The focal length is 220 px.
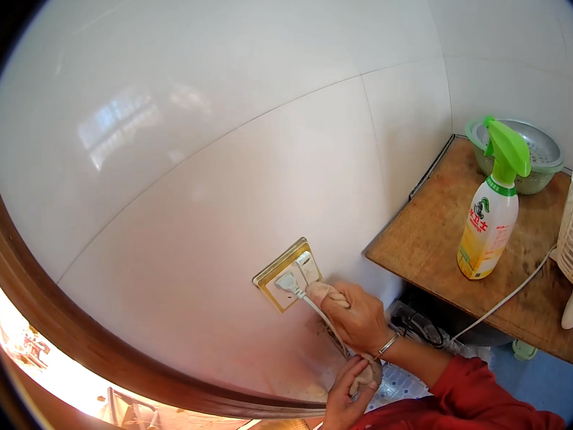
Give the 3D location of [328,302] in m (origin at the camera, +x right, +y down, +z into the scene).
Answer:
(0.058, 0.124, 0.290)

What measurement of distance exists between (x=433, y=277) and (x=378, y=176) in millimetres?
194

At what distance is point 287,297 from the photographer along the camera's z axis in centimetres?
27.7

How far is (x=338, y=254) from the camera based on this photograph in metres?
0.352

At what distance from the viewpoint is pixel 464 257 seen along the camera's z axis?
250 millimetres

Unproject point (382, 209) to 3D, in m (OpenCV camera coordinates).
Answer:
(0.179, -0.011, 0.385)

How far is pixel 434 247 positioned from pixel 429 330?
0.376 metres

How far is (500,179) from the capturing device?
157 millimetres

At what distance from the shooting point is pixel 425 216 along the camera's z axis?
0.380 meters

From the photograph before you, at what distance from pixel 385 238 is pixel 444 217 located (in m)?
0.140

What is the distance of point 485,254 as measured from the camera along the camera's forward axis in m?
0.201

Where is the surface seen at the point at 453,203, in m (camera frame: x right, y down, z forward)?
(0.360, -0.025, 0.375)

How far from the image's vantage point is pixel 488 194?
17.6 centimetres

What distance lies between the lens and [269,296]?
0.860 feet

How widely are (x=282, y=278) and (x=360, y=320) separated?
0.129 meters

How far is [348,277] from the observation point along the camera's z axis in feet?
1.226
